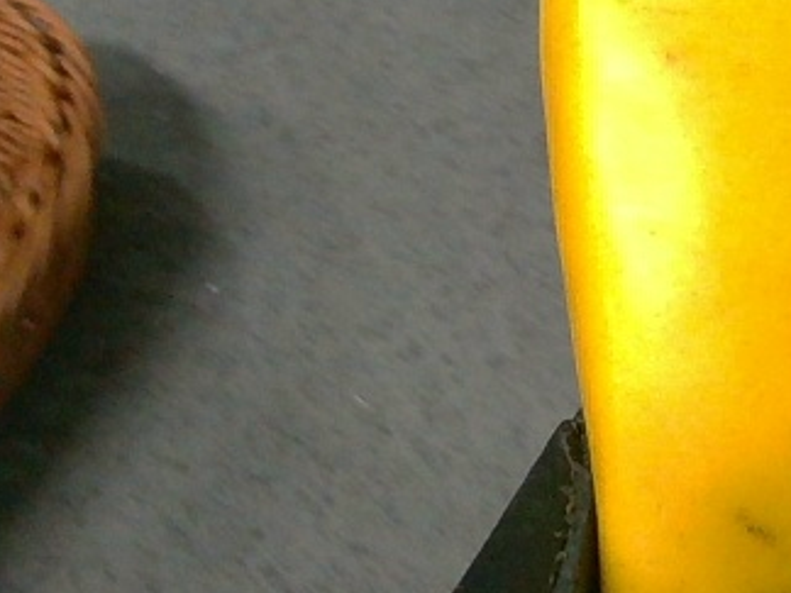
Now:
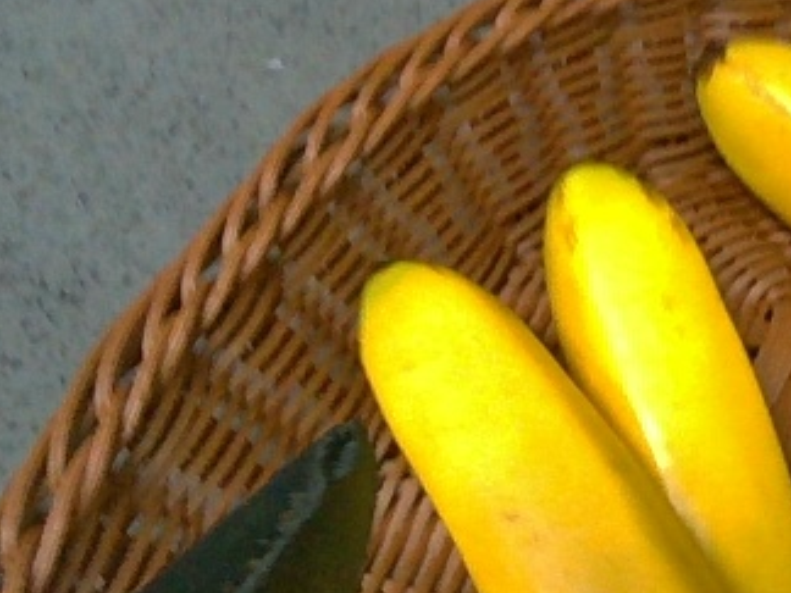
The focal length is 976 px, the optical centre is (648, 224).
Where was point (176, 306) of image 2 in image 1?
out of view
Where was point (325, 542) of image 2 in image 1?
on the gripper
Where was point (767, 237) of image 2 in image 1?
out of view
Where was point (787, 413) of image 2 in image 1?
out of view
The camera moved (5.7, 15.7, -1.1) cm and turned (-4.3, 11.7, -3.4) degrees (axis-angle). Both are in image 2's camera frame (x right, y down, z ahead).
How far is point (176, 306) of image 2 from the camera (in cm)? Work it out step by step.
Match in image 1: out of view, so can't triangulate
Depth by eye ≈ 18.6 cm
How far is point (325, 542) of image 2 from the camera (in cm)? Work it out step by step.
Match in image 1: it moves with the camera, so can't triangulate
Depth by eye ≈ 8.8 cm
